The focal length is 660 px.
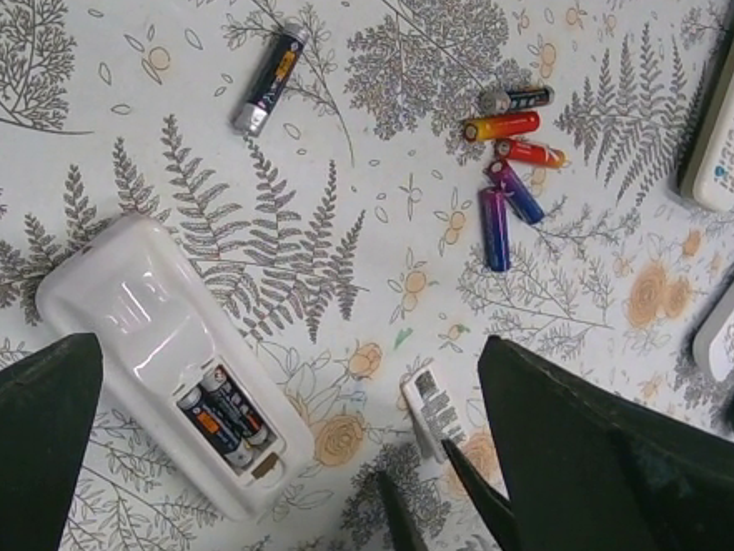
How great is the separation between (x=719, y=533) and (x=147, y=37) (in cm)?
20.4

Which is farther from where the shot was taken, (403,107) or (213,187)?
(403,107)

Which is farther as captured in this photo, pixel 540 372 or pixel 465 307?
pixel 465 307

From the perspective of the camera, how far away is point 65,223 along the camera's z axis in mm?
205

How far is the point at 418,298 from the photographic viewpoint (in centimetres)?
31.7

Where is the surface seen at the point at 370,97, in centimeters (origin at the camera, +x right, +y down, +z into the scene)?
(0.1, -7.3, 27.1)

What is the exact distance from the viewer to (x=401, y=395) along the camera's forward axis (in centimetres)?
32.7

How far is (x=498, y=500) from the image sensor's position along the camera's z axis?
0.945 ft

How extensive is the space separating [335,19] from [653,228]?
0.906 feet

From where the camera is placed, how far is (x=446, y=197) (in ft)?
1.026

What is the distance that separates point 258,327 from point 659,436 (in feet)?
0.622

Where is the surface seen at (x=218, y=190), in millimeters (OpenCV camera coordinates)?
(-55, -31, 237)

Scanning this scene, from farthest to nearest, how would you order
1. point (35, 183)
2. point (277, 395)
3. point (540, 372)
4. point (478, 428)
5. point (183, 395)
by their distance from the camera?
point (478, 428), point (277, 395), point (183, 395), point (35, 183), point (540, 372)

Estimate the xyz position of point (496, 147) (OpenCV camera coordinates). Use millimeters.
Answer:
(62, -62, 324)

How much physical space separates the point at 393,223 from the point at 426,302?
0.047 m

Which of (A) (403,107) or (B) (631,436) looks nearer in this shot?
(B) (631,436)

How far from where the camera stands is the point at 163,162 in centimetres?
22.1

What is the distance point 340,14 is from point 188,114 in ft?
0.243

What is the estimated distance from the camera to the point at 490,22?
0.992 ft

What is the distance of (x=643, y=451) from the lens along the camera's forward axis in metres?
0.087

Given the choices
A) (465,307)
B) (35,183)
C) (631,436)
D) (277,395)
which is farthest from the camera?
(465,307)

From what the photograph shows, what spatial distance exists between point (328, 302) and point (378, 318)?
0.031m

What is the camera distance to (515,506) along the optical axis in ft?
0.435
